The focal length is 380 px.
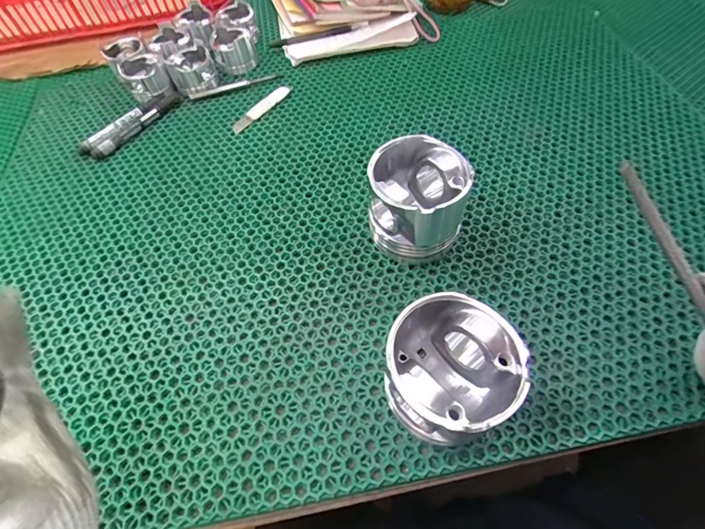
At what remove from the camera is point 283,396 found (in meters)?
0.337

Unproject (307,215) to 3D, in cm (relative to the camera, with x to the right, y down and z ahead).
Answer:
(-5.3, -5.7, 44.2)

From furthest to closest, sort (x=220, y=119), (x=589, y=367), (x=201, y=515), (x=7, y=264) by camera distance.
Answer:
(x=220, y=119), (x=7, y=264), (x=589, y=367), (x=201, y=515)

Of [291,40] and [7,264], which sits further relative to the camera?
[291,40]

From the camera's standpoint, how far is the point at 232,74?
589 millimetres

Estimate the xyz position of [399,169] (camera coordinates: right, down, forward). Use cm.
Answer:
(4.8, -9.9, 39.6)

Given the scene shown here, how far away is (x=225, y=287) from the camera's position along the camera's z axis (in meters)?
0.397

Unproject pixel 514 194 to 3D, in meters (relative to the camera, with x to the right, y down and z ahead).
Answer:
(0.186, -0.081, 0.438)

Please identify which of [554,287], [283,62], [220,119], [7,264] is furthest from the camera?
[283,62]

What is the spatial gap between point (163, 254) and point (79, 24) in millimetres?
515

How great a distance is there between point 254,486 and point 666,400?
34.2 centimetres

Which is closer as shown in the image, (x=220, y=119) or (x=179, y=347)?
(x=179, y=347)

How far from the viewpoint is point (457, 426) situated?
0.772ft

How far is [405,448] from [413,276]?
16.1 cm

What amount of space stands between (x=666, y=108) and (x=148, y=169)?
2.244 feet

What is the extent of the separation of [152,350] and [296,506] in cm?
19.5

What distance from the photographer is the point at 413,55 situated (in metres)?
0.589

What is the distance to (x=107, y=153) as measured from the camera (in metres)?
0.503

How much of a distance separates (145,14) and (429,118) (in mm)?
528

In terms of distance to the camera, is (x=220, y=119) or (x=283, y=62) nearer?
(x=220, y=119)

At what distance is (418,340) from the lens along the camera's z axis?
1.040 feet

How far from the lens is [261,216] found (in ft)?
1.455

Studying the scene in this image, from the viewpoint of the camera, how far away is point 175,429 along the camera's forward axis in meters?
0.327
